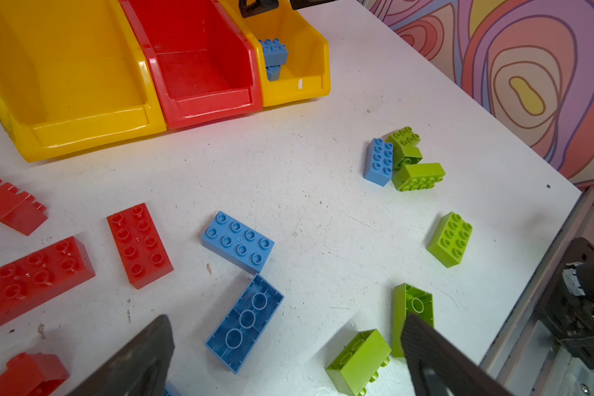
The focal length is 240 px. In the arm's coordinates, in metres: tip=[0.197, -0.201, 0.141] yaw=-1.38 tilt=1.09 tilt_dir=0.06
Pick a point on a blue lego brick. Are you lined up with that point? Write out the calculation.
Blue lego brick: at (232, 342)
Going straight down, the gripper lands at: (247, 352)
Offset right in the picture ≈ -0.013 m
Offset up in the picture ≈ 0.007 m
Picture right, in the arm's axes = (cos(yaw), sin(yaw)) = (cos(-1.38), sin(-1.38)) = (0.190, -0.982)
Picture up, in the arm's axes = (-sin(yaw), cos(yaw)) = (0.982, 0.190)
Move = offset right · picture right + offset up · picture up = -0.013 · (0.190, -0.982) + 0.007 · (0.982, 0.190) = (0.004, 0.014) m
New position = tip + move = (0.197, -0.201) + (0.004, 0.014) = (0.201, -0.187) m
Distance to move = √(0.004² + 0.014²) = 0.015 m
Lined up (within 0.02 m)? 0.015 < 0.02, so yes
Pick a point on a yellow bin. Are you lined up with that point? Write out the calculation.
Yellow bin: at (62, 76)
Going straight down, the gripper lands at: (247, 352)
Offset right in the picture ≈ -0.250 m
Offset up in the picture ≈ 0.269 m
Picture right, in the arm's axes = (cos(yaw), sin(yaw)) = (cos(-1.38), sin(-1.38)) = (0.190, -0.982)
Picture up, in the arm's axes = (-sin(yaw), cos(yaw)) = (0.982, 0.190)
Move = offset right · picture right + offset up · picture up = -0.250 · (0.190, -0.982) + 0.269 · (0.982, 0.190) = (0.217, 0.297) m
New position = tip + move = (0.197, -0.201) + (0.217, 0.297) = (0.414, 0.096) m
Distance to move = √(0.217² + 0.297²) = 0.368 m
Lined up (within 0.02 m)? 0.368 ≥ 0.02, so no
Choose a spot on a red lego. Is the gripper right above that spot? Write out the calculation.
Red lego: at (10, 290)
Going straight down, the gripper lands at: (247, 352)
Offset right in the picture ≈ -0.171 m
Offset up in the picture ≈ 0.034 m
Picture right, in the arm's axes = (cos(yaw), sin(yaw)) = (cos(-1.38), sin(-1.38)) = (0.190, -0.982)
Picture up, in the arm's axes = (-sin(yaw), cos(yaw)) = (0.982, 0.190)
Move = offset right · picture right + offset up · picture up = -0.171 · (0.190, -0.982) + 0.034 · (0.982, 0.190) = (0.001, 0.174) m
New position = tip + move = (0.197, -0.201) + (0.001, 0.174) = (0.198, -0.027) m
Distance to move = √(0.001² + 0.174²) = 0.174 m
Lined up (within 0.02 m)? 0.174 ≥ 0.02, so no
